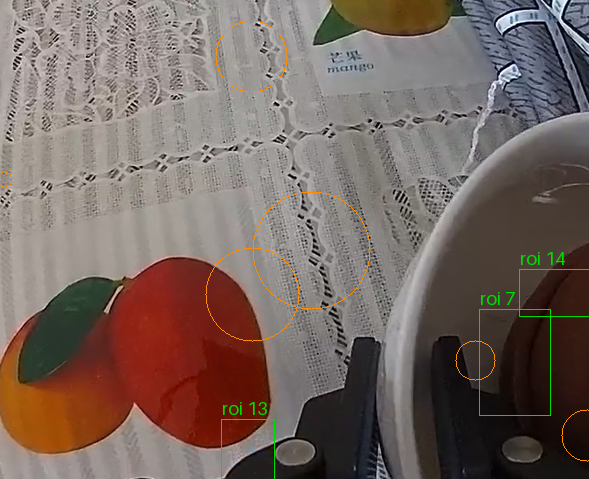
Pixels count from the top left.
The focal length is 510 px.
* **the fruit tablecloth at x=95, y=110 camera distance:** 16.2 centimetres
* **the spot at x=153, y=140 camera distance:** 15.8 centimetres
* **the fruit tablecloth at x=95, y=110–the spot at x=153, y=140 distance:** 2.6 centimetres
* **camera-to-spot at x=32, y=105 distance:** 16.1 centimetres
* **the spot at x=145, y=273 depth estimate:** 14.4 centimetres
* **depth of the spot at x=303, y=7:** 18.1 centimetres
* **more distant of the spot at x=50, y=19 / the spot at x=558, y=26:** the spot at x=50, y=19
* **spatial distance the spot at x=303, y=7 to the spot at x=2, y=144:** 12.1 centimetres
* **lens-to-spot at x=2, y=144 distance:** 15.6 centimetres
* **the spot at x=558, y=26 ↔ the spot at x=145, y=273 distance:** 15.5 centimetres
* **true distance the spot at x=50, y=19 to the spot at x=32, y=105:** 4.1 centimetres
